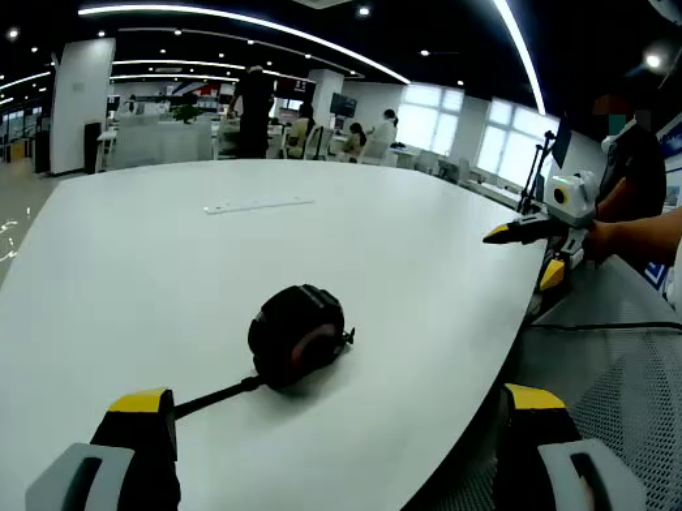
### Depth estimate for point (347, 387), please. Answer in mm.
Approximately 244 mm.

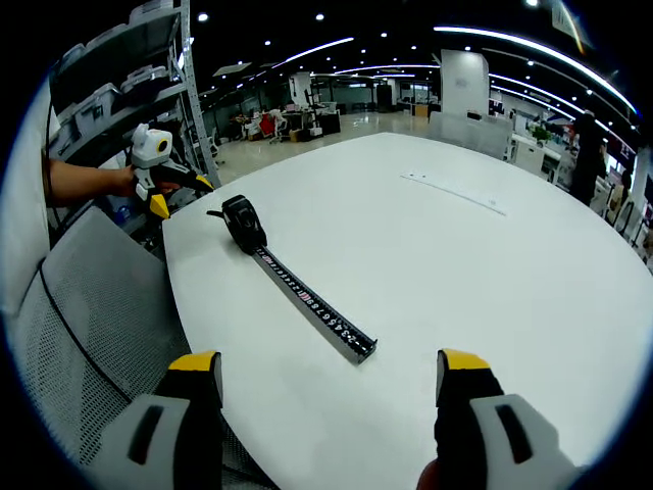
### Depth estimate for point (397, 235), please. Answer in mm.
Approximately 341 mm.

